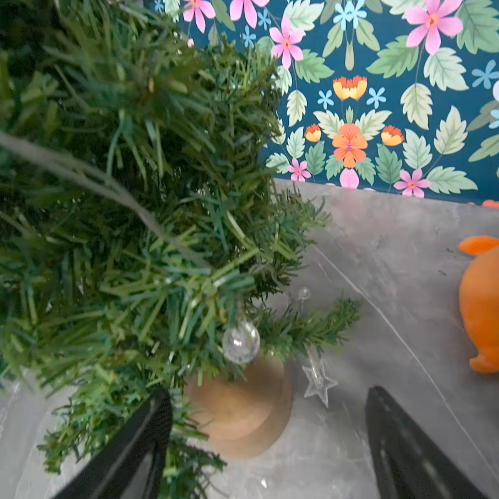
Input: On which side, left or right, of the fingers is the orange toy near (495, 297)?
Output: right
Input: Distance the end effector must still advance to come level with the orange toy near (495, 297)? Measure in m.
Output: 0.175 metres
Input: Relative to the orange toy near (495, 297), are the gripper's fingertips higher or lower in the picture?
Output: lower
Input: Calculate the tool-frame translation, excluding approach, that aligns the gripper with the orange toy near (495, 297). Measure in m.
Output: right: 0.241 metres, then down: 0.089 metres
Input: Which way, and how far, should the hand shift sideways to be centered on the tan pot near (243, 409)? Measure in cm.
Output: left: 1.8 centimetres
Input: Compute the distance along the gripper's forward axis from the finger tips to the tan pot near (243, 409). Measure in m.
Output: 0.112 metres
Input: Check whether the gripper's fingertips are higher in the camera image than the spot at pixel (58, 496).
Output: yes
